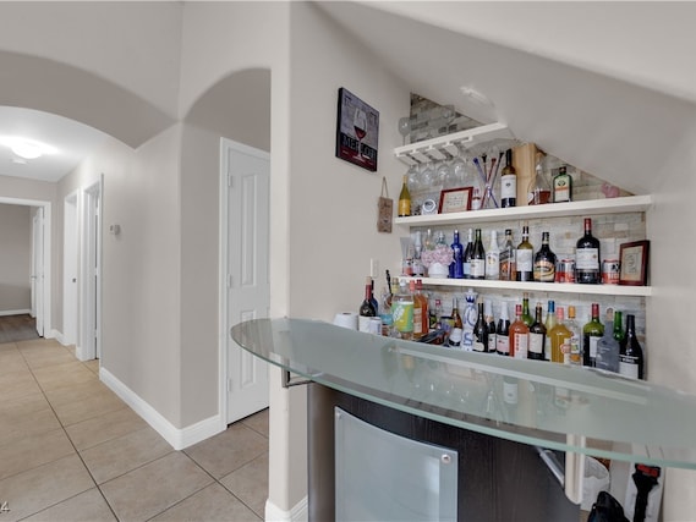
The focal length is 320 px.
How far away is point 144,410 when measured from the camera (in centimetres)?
246

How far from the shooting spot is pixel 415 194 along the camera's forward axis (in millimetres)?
2136

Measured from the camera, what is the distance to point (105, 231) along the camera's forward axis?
3.02 meters

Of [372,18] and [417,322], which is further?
[417,322]

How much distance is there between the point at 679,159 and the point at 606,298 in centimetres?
89

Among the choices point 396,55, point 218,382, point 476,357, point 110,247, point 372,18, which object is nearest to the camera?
point 476,357

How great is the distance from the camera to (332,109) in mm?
1614

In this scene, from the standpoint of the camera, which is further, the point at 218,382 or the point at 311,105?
the point at 218,382

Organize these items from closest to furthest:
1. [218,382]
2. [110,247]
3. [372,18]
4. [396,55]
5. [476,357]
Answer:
[476,357], [372,18], [396,55], [218,382], [110,247]

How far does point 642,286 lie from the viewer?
4.44 ft

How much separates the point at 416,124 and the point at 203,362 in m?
2.22

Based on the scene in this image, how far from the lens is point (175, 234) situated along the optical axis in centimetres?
212

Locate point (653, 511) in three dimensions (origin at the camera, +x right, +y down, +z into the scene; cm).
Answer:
(116, 95, 129)

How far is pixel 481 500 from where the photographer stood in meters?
0.73

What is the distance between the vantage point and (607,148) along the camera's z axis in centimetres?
118

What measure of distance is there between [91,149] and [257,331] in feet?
12.6

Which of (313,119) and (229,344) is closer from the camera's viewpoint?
(313,119)

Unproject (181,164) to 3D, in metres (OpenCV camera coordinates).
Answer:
(-1.12, -0.65, 2.09)

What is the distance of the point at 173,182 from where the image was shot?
2.15 metres

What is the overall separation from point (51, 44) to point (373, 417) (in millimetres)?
2352

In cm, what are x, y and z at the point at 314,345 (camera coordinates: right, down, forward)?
(-10, 25, 95)

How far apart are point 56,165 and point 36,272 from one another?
265 centimetres

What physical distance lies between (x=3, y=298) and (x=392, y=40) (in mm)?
9472
